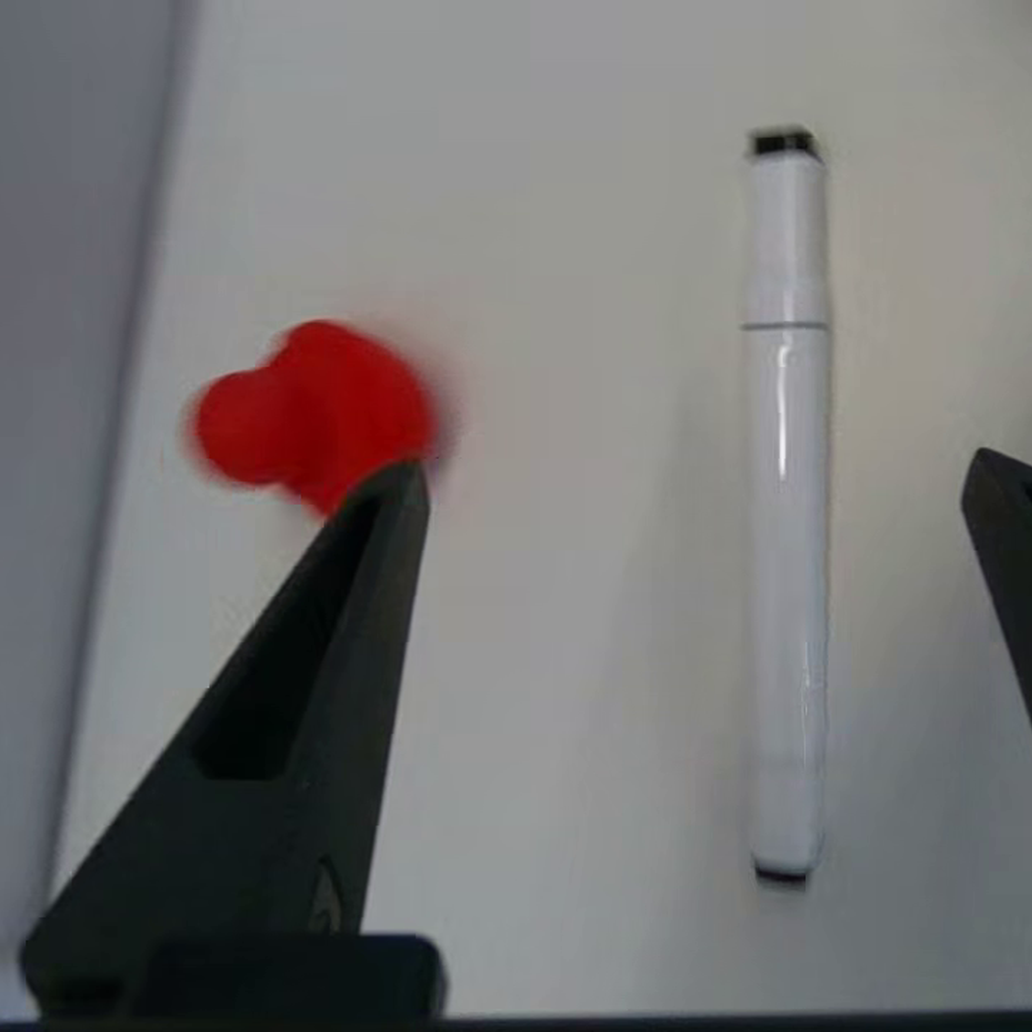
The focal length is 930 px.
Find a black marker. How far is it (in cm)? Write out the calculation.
Pixel: (787, 502)
Opposite edges: (784, 129), (795, 880)
Size in the image = √((795 − 784)² + (880 − 129)²) = 751 px
Real size ≈ 16.8 cm
Depth = focal length × real size ÷ size in the image = 930 × 16.8 ÷ 751 = 20.8 cm
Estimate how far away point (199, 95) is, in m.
0.251
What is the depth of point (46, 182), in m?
0.232
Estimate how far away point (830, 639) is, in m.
0.205
